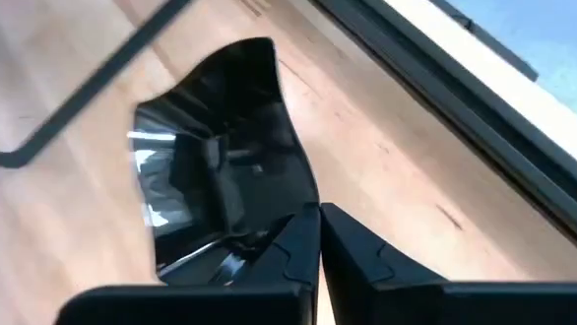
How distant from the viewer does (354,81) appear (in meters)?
0.168

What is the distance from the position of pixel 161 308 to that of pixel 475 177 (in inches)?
5.83

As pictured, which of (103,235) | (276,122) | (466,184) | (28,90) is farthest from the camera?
(28,90)

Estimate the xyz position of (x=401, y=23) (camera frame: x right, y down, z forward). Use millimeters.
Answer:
(52, -65, 147)

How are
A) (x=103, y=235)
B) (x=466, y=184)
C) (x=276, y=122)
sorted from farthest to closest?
(x=103, y=235) > (x=276, y=122) > (x=466, y=184)

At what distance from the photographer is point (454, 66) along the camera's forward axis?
0.457 ft

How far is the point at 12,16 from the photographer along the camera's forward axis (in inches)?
9.74

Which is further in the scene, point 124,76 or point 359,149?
point 124,76

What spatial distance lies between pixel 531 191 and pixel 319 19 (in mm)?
135

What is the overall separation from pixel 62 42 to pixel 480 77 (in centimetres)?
26.7

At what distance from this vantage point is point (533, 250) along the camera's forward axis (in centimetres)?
13.5

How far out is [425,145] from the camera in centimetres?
15.3

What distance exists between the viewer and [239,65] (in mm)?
178

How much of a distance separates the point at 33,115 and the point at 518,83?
0.958 feet

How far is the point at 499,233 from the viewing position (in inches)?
5.47

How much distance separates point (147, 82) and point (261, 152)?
96 mm

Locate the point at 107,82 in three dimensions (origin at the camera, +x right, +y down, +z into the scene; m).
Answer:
(-0.120, -0.053, 0.212)

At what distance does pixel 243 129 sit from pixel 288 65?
1.75 inches

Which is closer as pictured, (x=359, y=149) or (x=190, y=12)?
(x=359, y=149)

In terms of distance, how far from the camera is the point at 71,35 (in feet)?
0.748

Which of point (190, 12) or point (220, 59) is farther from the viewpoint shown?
point (190, 12)

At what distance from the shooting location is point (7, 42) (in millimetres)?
244

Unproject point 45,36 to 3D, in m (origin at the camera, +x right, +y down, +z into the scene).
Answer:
(-0.179, -0.092, 0.235)
